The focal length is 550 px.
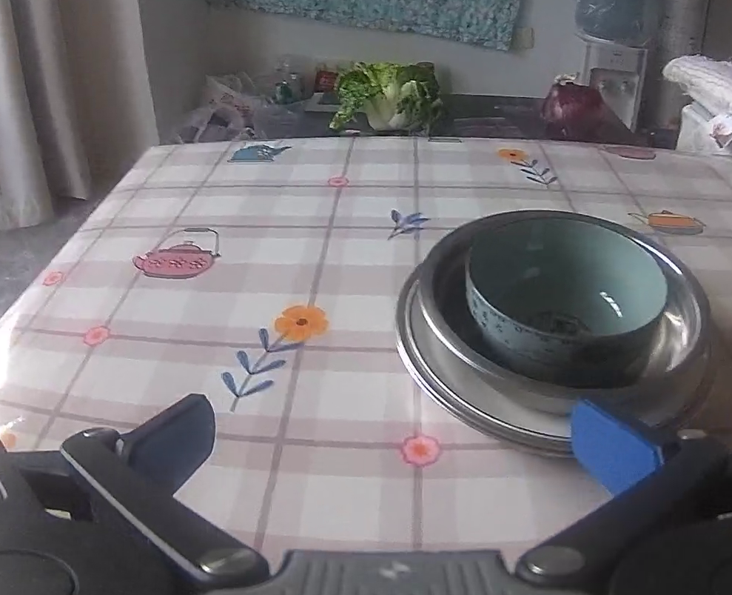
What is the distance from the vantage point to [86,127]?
164.9cm

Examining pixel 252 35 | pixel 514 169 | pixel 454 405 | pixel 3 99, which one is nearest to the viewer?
pixel 454 405

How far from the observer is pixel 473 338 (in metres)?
0.279

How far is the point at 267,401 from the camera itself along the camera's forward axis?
0.312m

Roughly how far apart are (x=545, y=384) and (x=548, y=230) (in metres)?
0.124

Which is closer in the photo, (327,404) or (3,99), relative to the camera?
(327,404)

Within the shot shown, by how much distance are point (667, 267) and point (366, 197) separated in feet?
0.938

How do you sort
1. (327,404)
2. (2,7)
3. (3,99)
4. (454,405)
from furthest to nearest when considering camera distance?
(3,99), (2,7), (327,404), (454,405)

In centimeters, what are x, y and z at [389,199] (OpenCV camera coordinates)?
(2.2, -9.0, 50.3)

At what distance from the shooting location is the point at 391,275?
1.338 feet

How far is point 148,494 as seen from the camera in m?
0.076

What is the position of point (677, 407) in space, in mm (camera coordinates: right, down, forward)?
(156, 57, 243)

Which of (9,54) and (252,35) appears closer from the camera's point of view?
(9,54)

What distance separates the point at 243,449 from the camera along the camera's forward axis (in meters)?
0.285

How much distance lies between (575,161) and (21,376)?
0.573 metres

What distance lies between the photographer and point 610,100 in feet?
6.076

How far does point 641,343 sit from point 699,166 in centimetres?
46.4

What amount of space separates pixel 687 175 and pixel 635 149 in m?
0.080

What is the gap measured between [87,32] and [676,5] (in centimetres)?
212.0

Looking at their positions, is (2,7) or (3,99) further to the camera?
(3,99)

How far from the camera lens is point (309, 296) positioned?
0.390m

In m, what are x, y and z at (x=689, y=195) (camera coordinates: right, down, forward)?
(0.345, -0.106, 0.509)

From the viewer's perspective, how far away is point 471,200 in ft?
1.637
